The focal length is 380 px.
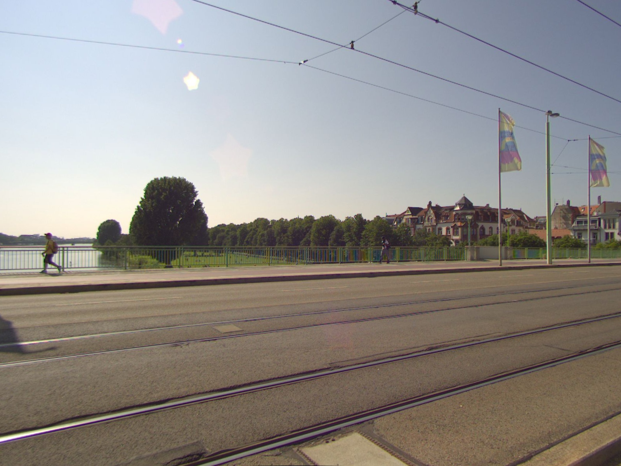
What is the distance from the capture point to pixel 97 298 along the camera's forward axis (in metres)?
9.66

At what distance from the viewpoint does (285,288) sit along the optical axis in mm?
11664

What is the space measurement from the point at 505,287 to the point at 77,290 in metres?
12.9

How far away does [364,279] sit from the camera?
49.3ft

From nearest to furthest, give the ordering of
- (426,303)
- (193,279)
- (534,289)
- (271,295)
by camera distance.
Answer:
(426,303) → (271,295) → (534,289) → (193,279)

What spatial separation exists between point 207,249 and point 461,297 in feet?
45.2

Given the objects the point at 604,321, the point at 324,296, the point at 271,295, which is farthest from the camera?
the point at 271,295

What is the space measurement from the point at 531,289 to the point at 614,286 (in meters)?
3.06

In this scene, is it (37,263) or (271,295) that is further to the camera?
(37,263)

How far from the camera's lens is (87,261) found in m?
16.7

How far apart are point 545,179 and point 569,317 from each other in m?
25.3

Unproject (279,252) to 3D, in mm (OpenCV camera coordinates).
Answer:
(-1788, 1108, 22022)

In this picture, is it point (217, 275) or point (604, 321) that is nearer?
point (604, 321)

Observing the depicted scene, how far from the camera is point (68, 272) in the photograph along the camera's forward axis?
14.5 meters

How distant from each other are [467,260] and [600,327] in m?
20.6

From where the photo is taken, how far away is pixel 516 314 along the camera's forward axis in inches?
278

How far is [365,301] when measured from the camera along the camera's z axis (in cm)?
863

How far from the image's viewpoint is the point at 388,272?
757 inches

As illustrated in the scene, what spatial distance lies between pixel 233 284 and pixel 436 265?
1282 centimetres

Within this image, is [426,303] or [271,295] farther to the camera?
[271,295]

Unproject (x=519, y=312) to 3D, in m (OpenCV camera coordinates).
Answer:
(4.04, 1.49, 7.53)

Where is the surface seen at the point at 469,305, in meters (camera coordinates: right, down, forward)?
(3.42, 1.49, 8.31)

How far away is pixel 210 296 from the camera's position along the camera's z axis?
33.1 ft
